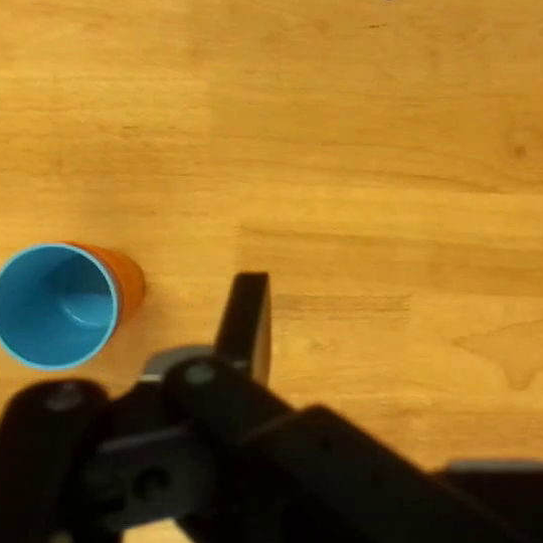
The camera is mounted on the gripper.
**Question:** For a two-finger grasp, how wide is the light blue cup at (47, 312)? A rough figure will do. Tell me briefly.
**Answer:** The real-world width of the light blue cup at (47, 312) is close to 89 mm.

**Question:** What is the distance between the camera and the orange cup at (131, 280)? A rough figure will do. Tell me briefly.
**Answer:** The distance from the camera to the orange cup at (131, 280) is 520 mm.

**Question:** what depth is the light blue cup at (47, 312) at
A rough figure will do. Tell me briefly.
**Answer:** The light blue cup at (47, 312) lies at roughly 535 mm from the camera.

